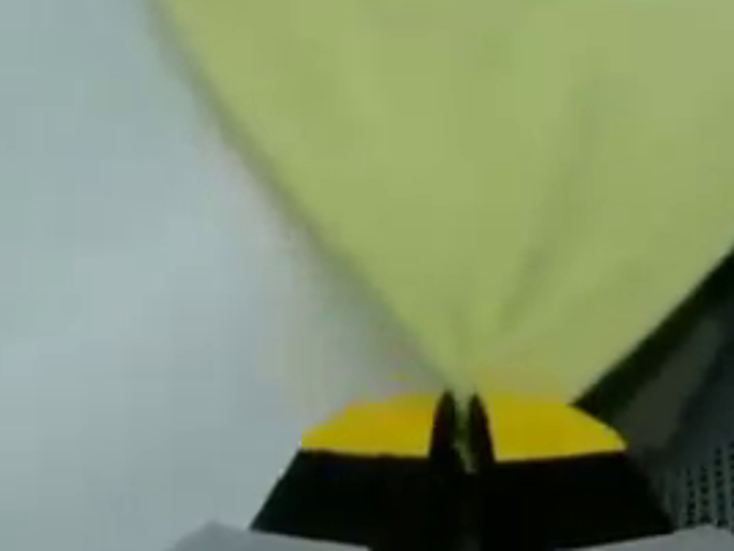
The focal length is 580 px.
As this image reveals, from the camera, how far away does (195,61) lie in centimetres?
18.7

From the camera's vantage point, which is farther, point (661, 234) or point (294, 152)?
point (294, 152)

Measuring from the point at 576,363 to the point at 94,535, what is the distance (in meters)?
0.14

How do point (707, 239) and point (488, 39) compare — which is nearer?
point (707, 239)

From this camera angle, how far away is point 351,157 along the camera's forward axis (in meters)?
0.17

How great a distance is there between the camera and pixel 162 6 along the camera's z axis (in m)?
0.20

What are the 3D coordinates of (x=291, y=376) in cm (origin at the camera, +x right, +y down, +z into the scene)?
(-2.1, 2.8, 15.9)

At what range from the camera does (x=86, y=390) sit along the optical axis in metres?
0.16

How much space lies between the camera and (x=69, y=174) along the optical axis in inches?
6.96

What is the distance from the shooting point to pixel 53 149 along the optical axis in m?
0.18

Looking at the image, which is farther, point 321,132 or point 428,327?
point 321,132

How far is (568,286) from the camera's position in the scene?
14.4 centimetres

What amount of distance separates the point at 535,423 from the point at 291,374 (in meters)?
0.08

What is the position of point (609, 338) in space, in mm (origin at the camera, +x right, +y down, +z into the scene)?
(60, 18, 138)

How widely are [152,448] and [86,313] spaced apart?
0.146 ft

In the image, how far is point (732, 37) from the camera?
0.17 meters

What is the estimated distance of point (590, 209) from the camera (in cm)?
15.2

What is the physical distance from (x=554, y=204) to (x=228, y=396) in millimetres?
104

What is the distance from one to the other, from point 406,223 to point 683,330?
90 mm

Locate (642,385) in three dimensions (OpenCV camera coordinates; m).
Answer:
(0.078, 0.035, 0.154)

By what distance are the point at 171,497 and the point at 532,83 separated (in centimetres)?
16.3
